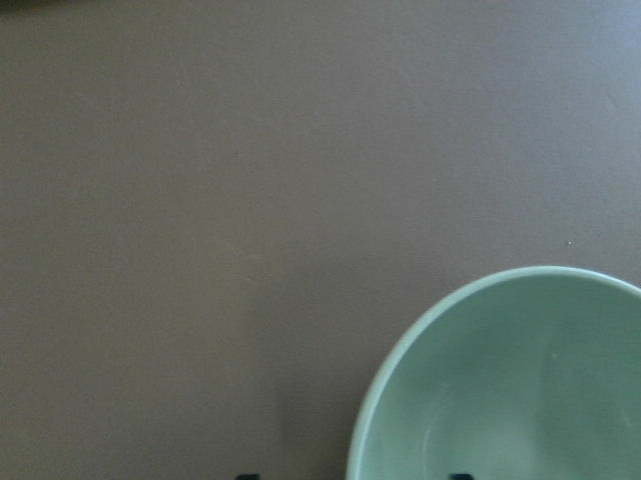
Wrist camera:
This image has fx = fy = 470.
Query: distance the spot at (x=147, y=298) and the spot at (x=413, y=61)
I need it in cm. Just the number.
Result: 15.3
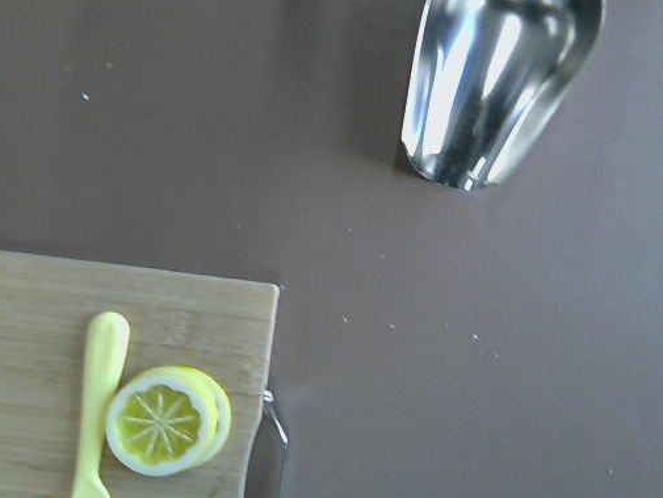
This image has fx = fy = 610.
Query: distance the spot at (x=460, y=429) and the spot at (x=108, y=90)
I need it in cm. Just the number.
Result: 29.2
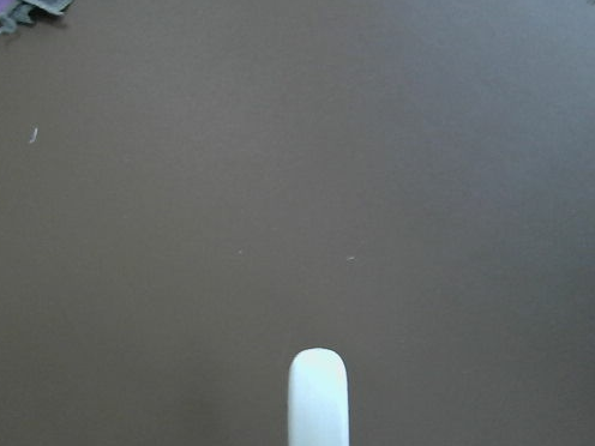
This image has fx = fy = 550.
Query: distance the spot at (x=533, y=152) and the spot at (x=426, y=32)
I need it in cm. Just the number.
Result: 9.0
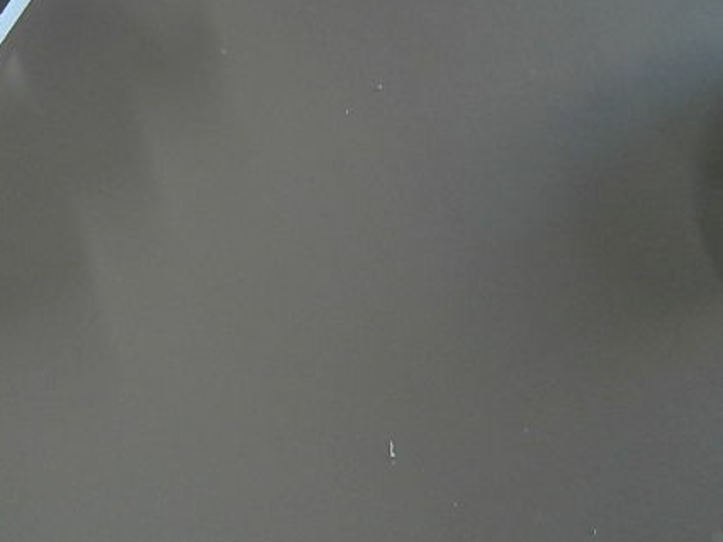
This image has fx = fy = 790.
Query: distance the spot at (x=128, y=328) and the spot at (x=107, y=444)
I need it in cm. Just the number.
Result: 6.2
